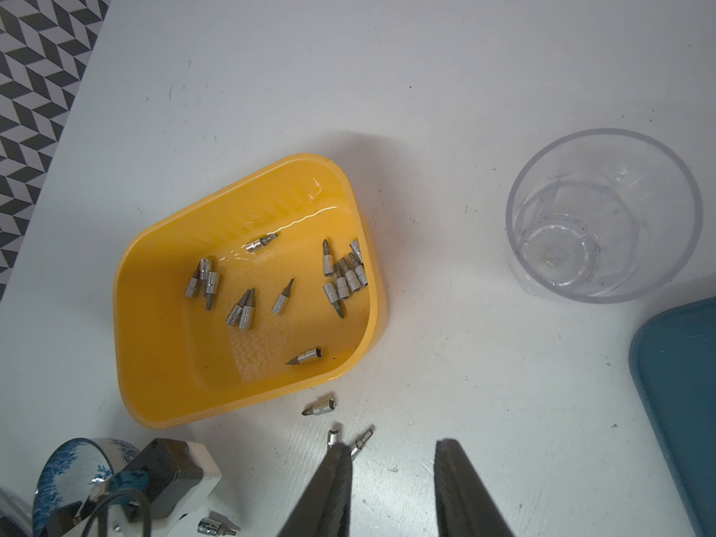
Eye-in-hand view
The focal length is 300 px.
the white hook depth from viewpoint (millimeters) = not found
point-to-point distance the spot at pixel (x=591, y=372)–the dark-blue board at pixel (x=713, y=395) (millimeters) = 67
the spot at pixel (x=384, y=287) to the spot at pixel (x=126, y=228) dist (millimeters) = 345
